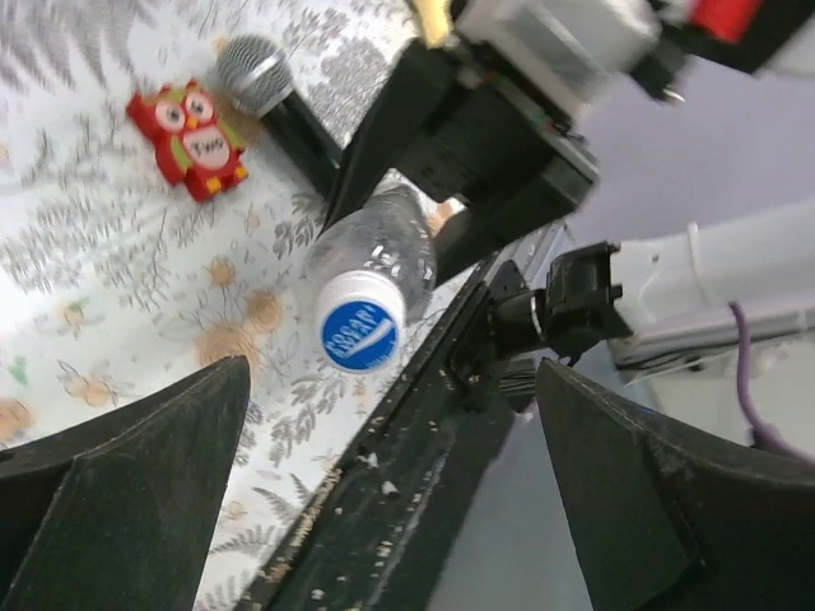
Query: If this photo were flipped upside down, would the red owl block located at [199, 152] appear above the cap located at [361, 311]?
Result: no
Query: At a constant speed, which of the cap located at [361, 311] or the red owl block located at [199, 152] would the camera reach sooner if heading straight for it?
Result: the cap
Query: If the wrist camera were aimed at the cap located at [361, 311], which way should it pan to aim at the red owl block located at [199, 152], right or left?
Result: left
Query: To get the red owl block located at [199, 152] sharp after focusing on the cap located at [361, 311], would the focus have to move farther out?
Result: yes
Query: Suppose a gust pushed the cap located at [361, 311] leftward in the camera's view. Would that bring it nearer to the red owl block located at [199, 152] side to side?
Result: yes
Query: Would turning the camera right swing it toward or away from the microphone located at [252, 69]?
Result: away from
